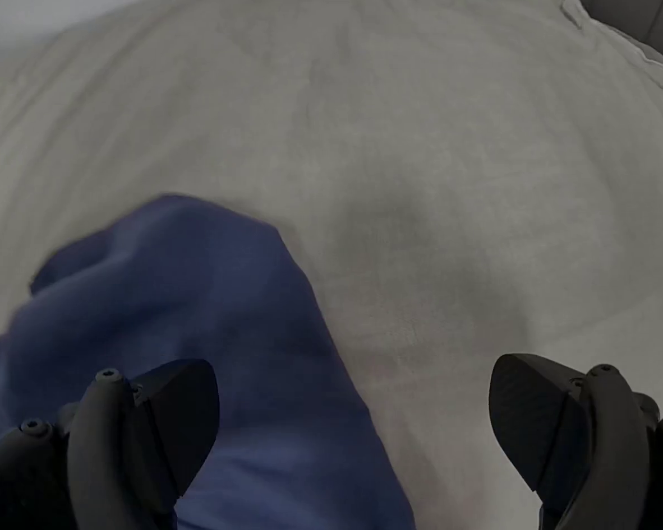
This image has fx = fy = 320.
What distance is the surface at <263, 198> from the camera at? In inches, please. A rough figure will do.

Around 7 inches.

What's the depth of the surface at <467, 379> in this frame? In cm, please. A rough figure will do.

About 13 centimeters from the camera.

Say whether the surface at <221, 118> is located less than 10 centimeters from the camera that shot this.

nope

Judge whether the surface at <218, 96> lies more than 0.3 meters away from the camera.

nope

